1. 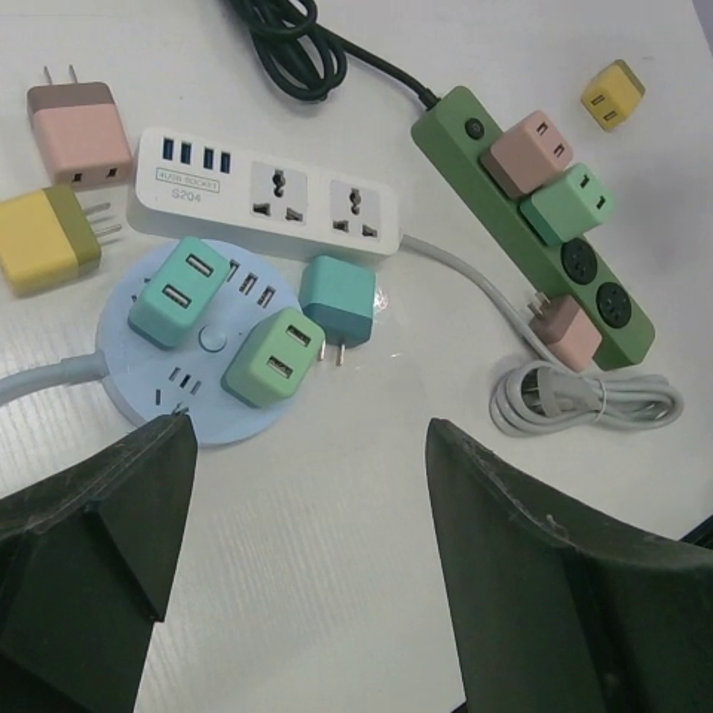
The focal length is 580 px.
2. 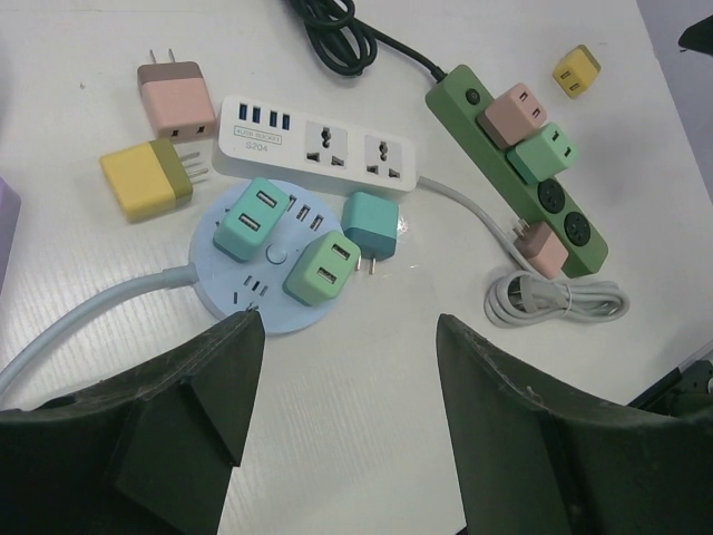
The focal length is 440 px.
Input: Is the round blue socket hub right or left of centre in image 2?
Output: left
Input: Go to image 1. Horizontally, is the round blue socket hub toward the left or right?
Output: left
